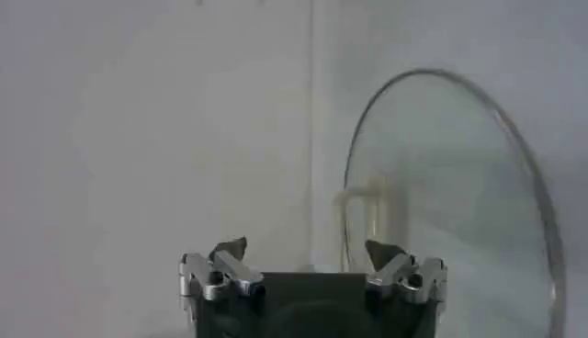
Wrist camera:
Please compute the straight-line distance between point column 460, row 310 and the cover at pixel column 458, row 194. 9.1 cm
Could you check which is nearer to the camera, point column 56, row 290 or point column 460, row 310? Point column 460, row 310
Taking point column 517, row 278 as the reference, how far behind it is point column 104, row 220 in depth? 40.8 cm
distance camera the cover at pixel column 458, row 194 22.6 cm
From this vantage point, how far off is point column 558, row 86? 15.6 cm
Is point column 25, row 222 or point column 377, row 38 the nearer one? Point column 377, row 38
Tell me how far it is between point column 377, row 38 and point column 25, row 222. 69.0 cm
